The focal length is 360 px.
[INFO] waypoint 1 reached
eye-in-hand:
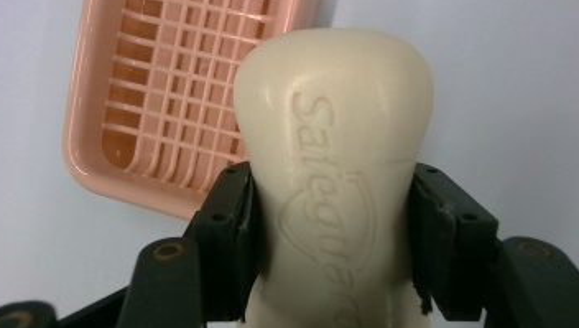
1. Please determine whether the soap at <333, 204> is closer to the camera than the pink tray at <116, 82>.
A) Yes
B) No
A) Yes
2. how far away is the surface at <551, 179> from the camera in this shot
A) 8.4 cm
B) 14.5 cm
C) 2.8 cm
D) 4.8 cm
B) 14.5 cm
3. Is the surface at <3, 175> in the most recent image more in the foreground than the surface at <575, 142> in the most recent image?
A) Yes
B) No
B) No
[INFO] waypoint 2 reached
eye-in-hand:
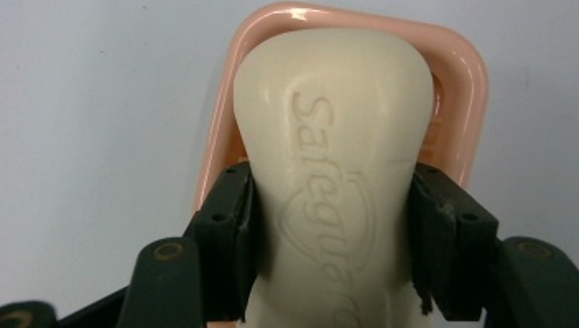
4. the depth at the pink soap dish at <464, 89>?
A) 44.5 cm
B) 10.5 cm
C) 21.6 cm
B) 10.5 cm
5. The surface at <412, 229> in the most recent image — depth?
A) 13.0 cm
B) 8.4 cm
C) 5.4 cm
B) 8.4 cm
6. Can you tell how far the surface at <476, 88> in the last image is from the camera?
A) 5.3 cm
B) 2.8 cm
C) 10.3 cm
C) 10.3 cm
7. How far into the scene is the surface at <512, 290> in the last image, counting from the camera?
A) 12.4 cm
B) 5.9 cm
B) 5.9 cm
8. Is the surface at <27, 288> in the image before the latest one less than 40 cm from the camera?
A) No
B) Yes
B) Yes
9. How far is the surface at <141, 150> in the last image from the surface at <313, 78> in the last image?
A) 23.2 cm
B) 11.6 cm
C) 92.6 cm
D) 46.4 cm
B) 11.6 cm
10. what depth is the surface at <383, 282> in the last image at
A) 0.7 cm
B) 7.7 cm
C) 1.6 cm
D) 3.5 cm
B) 7.7 cm
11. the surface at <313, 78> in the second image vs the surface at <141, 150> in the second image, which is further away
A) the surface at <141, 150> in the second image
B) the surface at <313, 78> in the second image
A) the surface at <141, 150> in the second image
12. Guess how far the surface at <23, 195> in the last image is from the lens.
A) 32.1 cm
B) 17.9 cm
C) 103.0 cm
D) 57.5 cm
B) 17.9 cm
